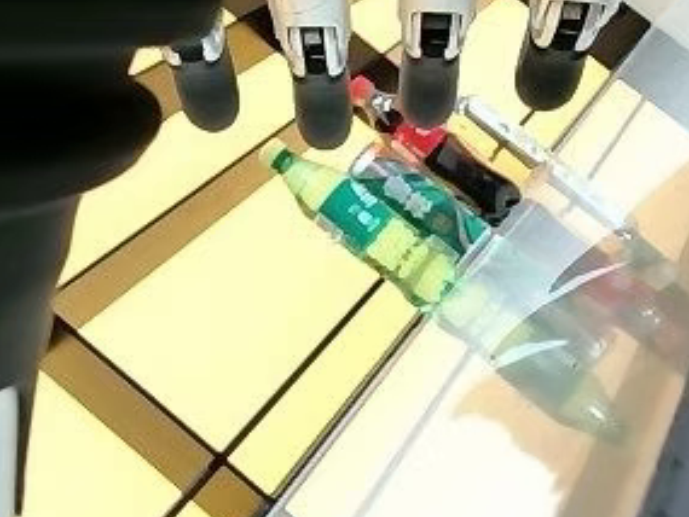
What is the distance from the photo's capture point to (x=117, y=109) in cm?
6.1

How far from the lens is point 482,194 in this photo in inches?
28.50

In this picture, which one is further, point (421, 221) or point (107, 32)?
point (421, 221)

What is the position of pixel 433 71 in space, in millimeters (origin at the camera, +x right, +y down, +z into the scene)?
(20, -43, 179)

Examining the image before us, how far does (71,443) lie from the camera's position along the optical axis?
0.584 m

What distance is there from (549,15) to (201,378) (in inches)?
21.19

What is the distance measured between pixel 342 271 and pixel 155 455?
0.264 meters

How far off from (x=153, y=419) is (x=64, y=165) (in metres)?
0.589

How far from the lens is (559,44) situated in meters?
0.164

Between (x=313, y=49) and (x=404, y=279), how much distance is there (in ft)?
1.611

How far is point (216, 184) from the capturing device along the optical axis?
776 millimetres

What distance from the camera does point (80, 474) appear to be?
0.573 m

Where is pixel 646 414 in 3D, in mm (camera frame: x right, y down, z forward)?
(55, 28, 138)

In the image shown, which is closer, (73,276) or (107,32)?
(107,32)

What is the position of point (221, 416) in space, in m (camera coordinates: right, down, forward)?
(-0.103, 0.132, 0.630)

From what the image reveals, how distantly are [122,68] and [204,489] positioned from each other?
56.7 centimetres

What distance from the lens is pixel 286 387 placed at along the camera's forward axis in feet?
2.178

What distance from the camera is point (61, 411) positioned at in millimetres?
596

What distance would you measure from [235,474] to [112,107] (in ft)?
1.870

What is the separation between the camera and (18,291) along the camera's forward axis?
0.063 meters
